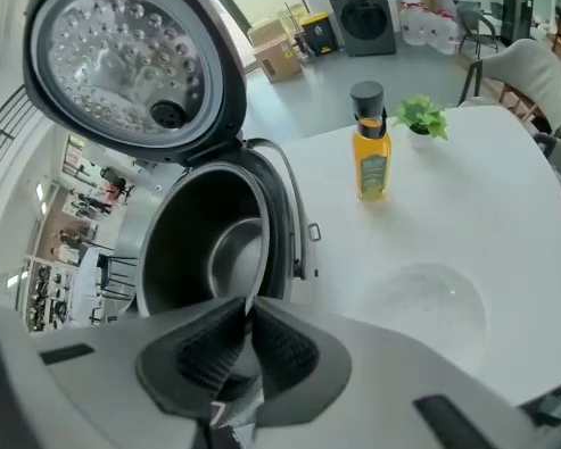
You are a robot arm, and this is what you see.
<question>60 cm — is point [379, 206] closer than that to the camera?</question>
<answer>yes</answer>
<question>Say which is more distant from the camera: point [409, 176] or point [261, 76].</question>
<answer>point [261, 76]</answer>
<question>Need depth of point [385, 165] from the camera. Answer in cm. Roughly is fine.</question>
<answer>22 cm</answer>
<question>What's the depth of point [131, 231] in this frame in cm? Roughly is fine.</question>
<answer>259 cm</answer>
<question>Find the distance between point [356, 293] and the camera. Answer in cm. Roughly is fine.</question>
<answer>27 cm</answer>
